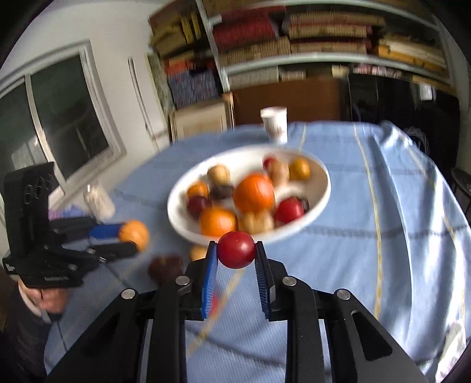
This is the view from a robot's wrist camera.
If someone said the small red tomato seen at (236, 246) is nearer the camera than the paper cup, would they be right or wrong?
right

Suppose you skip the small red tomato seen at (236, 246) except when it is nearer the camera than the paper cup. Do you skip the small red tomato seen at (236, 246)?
no

